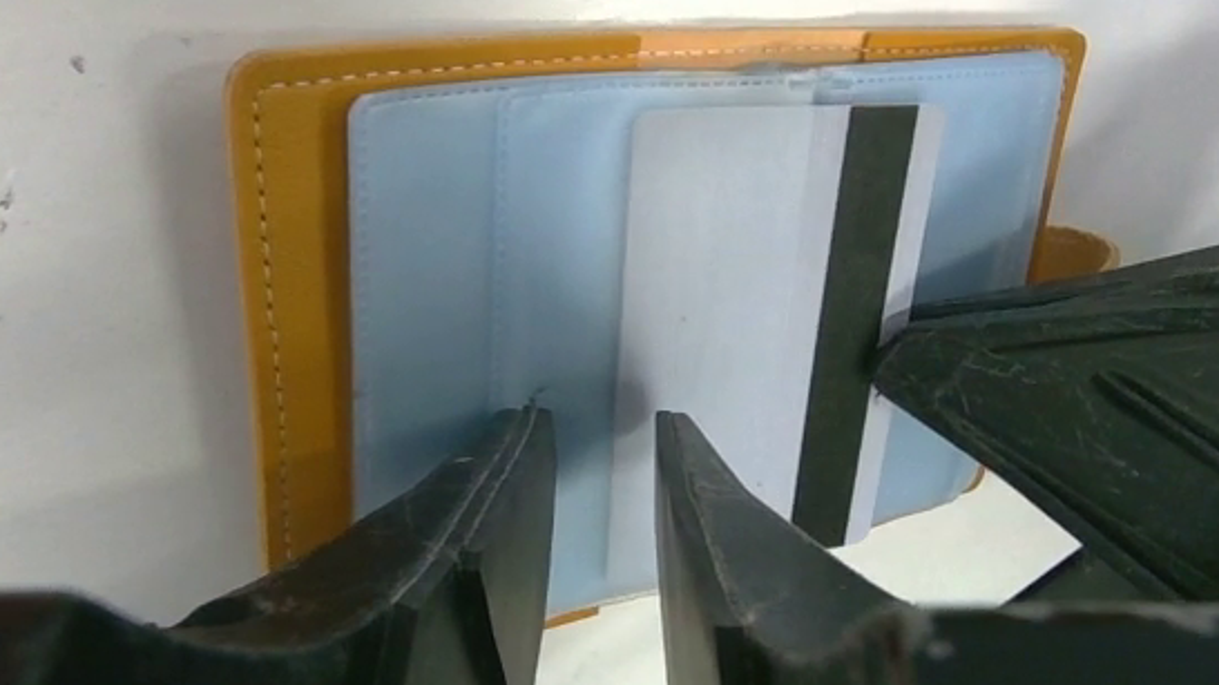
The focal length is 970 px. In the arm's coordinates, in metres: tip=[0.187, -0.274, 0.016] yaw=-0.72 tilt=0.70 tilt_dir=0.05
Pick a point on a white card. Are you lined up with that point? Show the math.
White card: pixel (717, 286)
Where the gripper would land, going straight down: (568, 402)
Offset right in the picture ≈ 0.027 m
Offset up in the picture ≈ 0.016 m
Picture right, in the arm's axes = (cos(yaw), sin(yaw)) = (cos(-0.72), sin(-0.72)) = (0.752, -0.659)
Picture up, in the arm's axes = (-sin(yaw), cos(yaw)) = (0.659, 0.752)
Move = offset right × picture right + offset up × picture up = 0.027 × (0.752, -0.659) + 0.016 × (0.659, 0.752) = (0.031, -0.006) m
Target = tip + move = (0.187, -0.274) + (0.031, -0.006) = (0.218, -0.280) m
Distance to move = √(0.031² + (-0.006)²) = 0.032 m
Lined up (within 0.02 m)? 0.032 ≥ 0.02, so no
